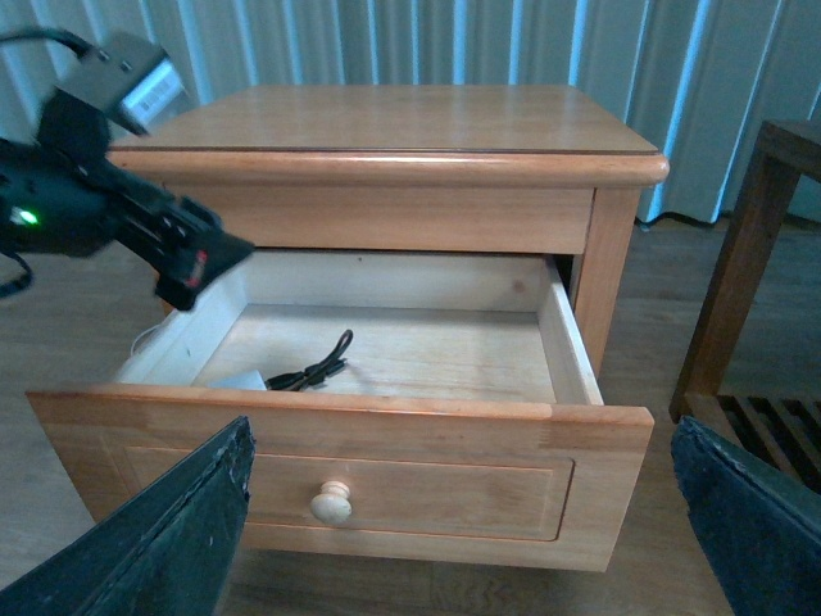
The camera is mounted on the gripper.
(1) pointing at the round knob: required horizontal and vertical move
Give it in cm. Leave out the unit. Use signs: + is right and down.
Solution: -5.9, 18.9
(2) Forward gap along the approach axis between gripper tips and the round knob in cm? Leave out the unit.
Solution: 13.6
